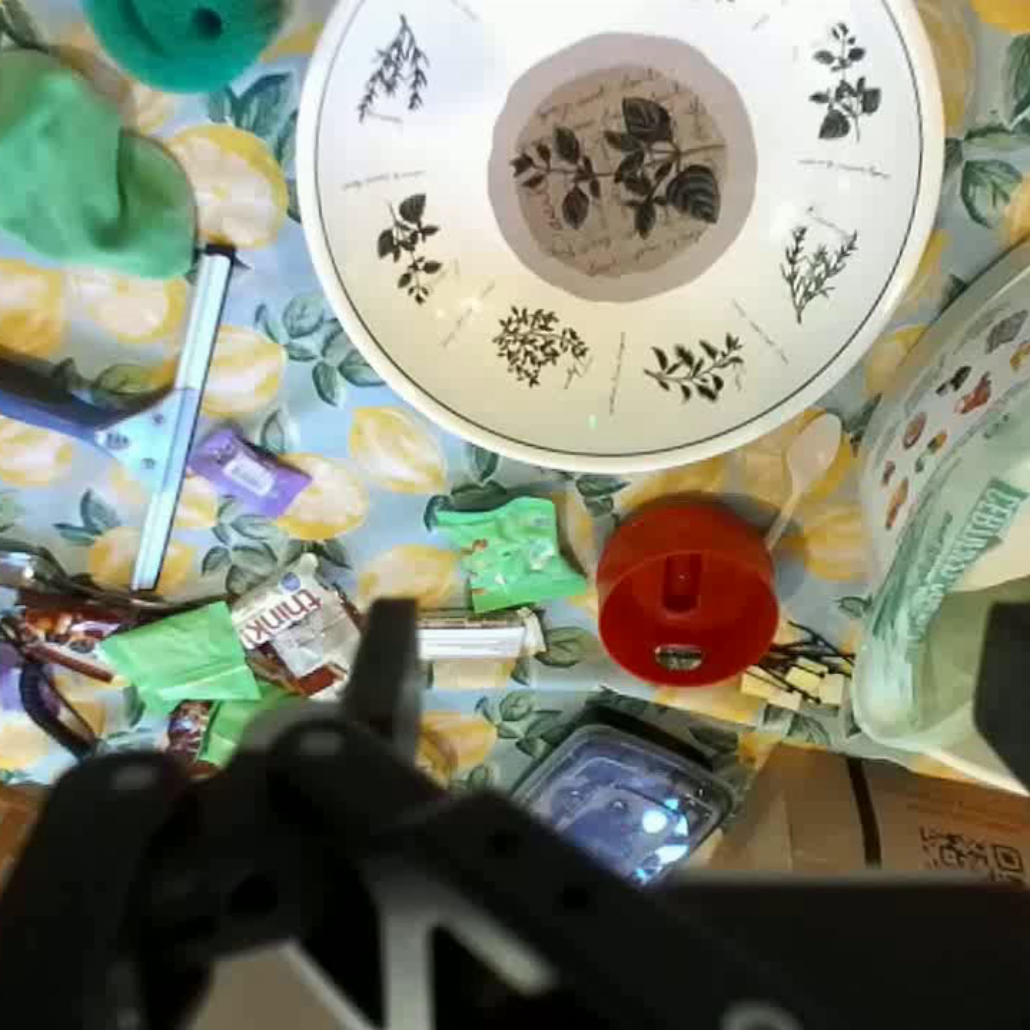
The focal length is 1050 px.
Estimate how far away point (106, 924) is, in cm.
8.7
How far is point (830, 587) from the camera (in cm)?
75.1
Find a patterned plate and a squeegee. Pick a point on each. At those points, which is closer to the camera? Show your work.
Patterned plate: pixel (448, 331), depth ≈ 64.7 cm
Squeegee: pixel (185, 415), depth ≈ 73.0 cm
Depths: 64.7 < 73.0
Closer: patterned plate
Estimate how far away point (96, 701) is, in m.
0.903
